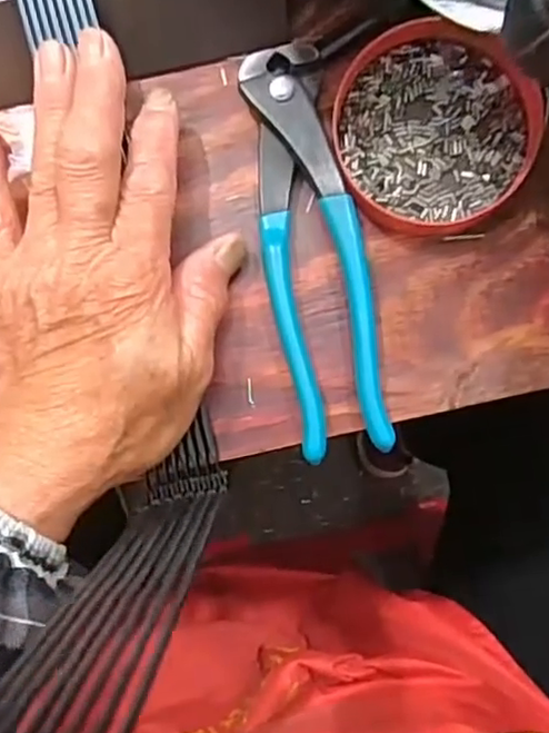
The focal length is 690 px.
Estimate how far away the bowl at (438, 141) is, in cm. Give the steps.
Opposite edges: (435, 17), (435, 238)
Actual size parallel to the image plane ≈ 8.9 cm
Size in the image = 238 - 17 = 221 px
Distance = focal length × actual size / size in the image = 690 × 8.9 / 221 = 27.8 cm
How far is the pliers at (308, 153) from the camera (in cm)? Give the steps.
Opposite edges: (300, 40), (372, 446)
Actual size parallel to the image plane ≈ 16.7 cm
Size in the image = √((372 - 300)² + (446 - 40)²) = 412 px
Distance = focal length × actual size / size in the image = 690 × 16.7 / 412 = 28.0 cm
